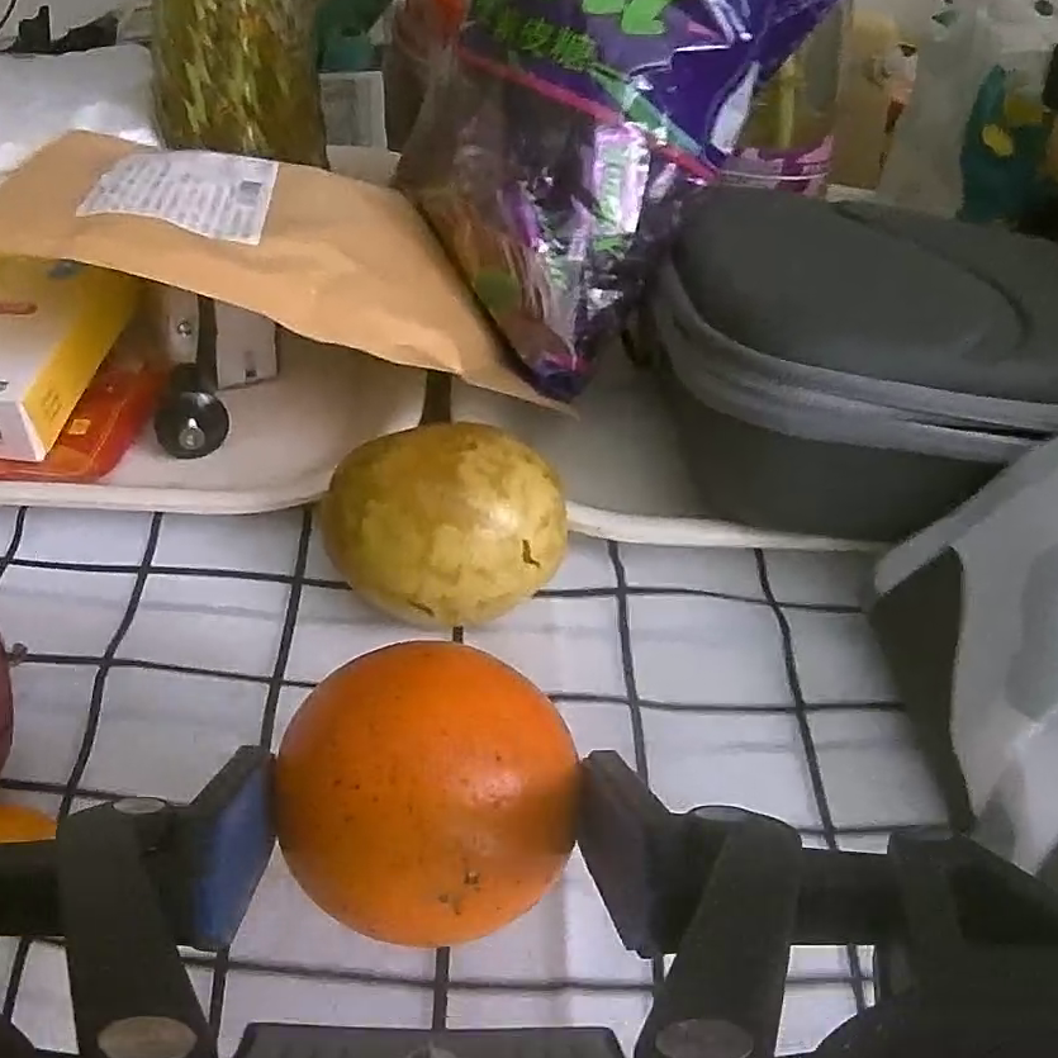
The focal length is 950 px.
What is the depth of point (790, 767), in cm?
22.5
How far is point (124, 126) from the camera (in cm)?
35.4
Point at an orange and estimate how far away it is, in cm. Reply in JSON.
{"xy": [423, 777], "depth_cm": 12.7}
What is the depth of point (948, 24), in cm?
36.7
